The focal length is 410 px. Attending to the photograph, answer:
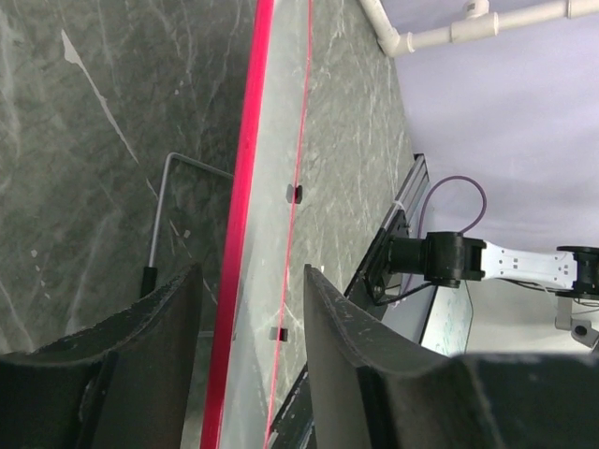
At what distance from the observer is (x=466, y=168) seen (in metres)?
0.893

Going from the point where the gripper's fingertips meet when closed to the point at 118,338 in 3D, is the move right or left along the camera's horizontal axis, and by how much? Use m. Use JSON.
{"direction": "left", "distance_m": 0.019}

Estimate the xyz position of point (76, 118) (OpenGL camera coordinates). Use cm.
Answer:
(-15.2, 7.2, -26.3)

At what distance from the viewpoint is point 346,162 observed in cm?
60.5

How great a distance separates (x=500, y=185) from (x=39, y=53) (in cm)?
86.8

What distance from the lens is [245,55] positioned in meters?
0.411

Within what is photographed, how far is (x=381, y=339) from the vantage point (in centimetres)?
8.3

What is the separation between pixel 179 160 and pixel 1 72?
14.1cm

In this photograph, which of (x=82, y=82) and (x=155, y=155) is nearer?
(x=82, y=82)

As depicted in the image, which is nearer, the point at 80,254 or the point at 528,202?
the point at 80,254

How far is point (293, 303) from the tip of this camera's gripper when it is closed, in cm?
35.1

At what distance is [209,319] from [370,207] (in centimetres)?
38.9

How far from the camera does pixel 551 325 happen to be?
1.206m

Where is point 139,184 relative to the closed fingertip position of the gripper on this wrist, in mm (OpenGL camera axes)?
(-107, 49, -158)

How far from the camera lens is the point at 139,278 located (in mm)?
308

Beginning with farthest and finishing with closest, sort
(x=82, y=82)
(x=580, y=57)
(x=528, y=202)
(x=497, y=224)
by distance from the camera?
(x=497, y=224), (x=528, y=202), (x=580, y=57), (x=82, y=82)

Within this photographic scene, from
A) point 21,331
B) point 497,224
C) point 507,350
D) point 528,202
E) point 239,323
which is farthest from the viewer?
point 507,350

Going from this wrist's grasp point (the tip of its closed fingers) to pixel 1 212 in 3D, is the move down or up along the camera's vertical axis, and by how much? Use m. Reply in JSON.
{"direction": "up", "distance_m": 0.025}

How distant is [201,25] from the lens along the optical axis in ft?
1.177

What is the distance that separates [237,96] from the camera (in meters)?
0.401

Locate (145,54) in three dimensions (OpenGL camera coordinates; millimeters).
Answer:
(-122, 134, -309)

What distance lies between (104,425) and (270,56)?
12.8 centimetres

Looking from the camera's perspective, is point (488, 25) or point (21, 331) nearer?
point (21, 331)

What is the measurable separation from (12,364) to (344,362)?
0.050m

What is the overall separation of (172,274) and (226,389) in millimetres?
224

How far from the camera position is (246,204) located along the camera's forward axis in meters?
0.134

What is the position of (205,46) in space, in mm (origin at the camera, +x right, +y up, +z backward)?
(-86, 163, -363)
